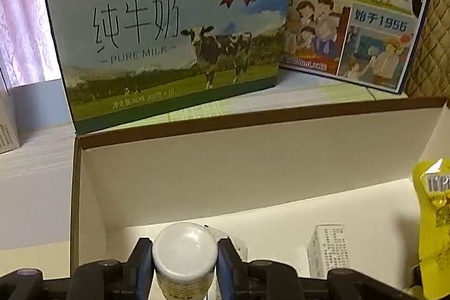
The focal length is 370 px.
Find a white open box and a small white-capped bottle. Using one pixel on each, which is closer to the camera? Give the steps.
White open box: pixel (245, 159), depth ≈ 29.9 cm
Small white-capped bottle: pixel (185, 256), depth ≈ 12.6 cm
Depths: 12.6 < 29.9
Answer: small white-capped bottle
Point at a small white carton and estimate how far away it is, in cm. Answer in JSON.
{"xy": [329, 251], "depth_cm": 27.4}
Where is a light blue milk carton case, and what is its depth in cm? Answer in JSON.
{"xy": [171, 35], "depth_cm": 38.4}
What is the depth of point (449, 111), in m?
0.29
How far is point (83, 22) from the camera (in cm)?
33.8
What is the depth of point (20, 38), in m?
1.25
